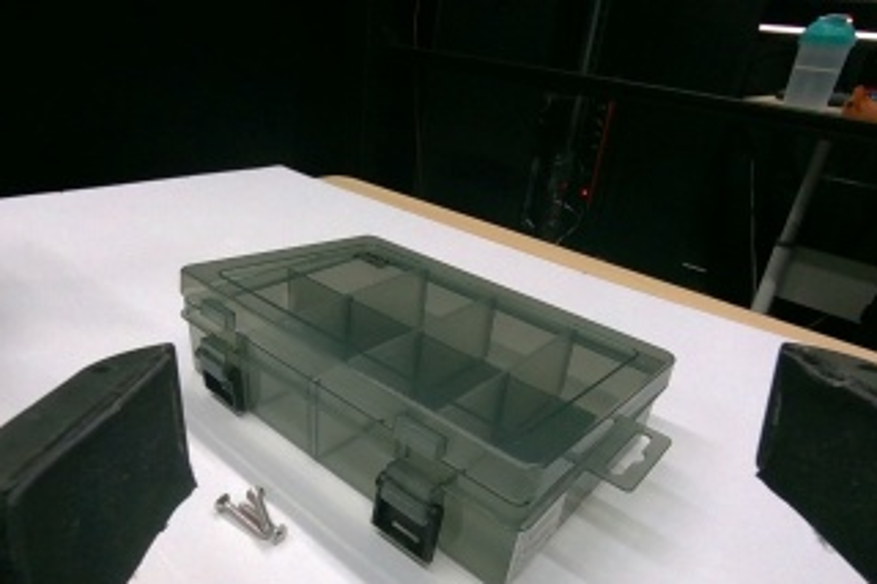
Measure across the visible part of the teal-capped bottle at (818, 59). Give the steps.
Physical size: about 7.8 cm
Edge pixels: (799, 51), (839, 69)
Apparent size = sqrt((839 - 799)^2 + (69 - 51)^2) = 44 px
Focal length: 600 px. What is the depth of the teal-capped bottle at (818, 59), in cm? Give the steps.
Depth = focal length * physical size / apparent size = 600 * 7.8 / 44 = 106.4 cm
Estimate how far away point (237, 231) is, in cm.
49.4
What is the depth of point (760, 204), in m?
1.71
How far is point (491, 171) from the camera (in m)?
2.01
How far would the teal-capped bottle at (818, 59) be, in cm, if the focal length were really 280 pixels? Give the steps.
Depth = focal length * physical size / apparent size = 280 * 7.8 / 44 = 49.6 cm
